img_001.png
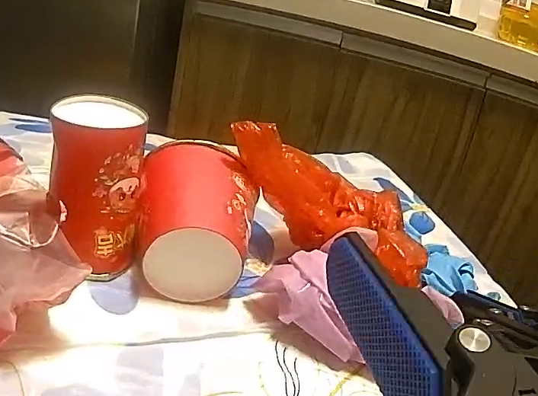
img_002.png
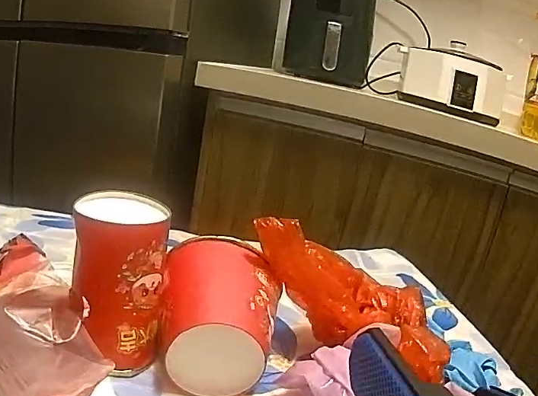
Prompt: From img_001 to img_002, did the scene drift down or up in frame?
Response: Down.

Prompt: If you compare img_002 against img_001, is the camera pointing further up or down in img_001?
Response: Down.

